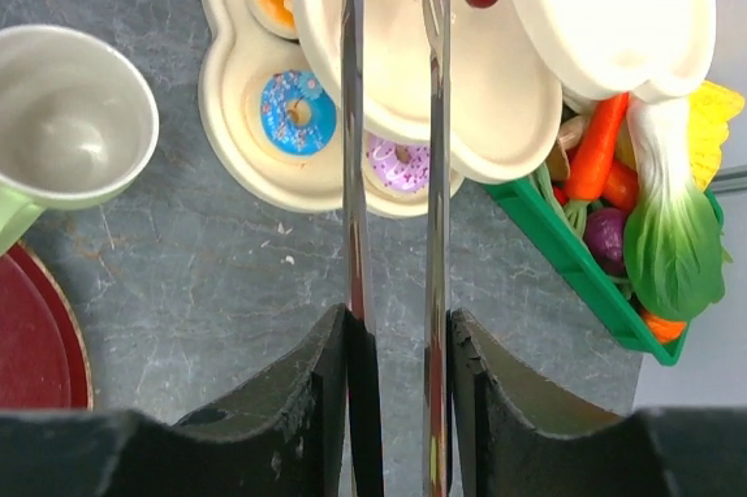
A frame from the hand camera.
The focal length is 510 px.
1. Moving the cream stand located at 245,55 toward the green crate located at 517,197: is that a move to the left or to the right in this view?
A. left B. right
B
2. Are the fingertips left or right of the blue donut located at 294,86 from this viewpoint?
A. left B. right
B
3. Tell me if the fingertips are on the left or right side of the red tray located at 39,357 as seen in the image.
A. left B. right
B
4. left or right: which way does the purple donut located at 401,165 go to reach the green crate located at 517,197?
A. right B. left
A
